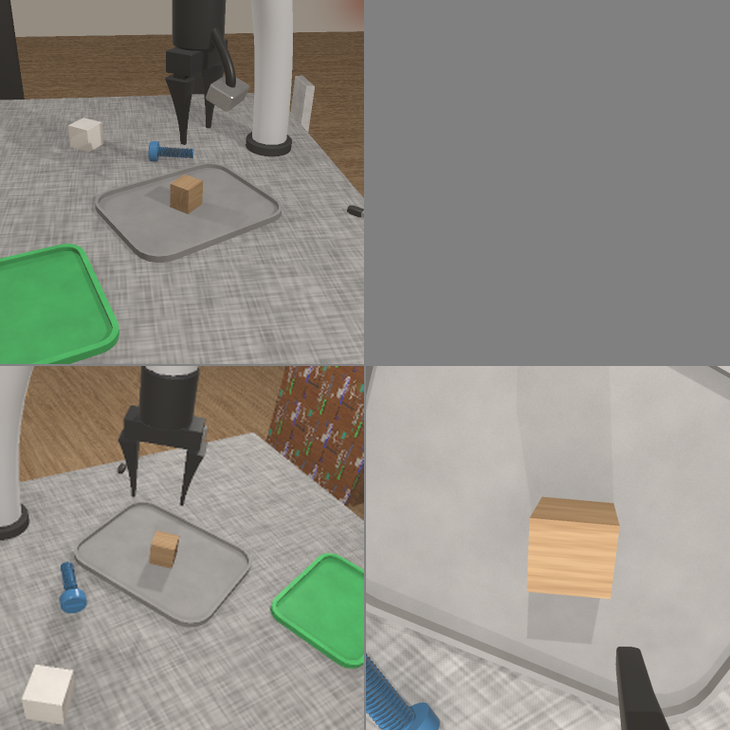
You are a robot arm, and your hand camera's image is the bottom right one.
- How far is the fingertip position from the block at (x=572, y=547)? A rough figure will do.
- 75 mm
- How far is the fingertip position from the bolt at (x=382, y=695)? A rough figure will do.
- 173 mm
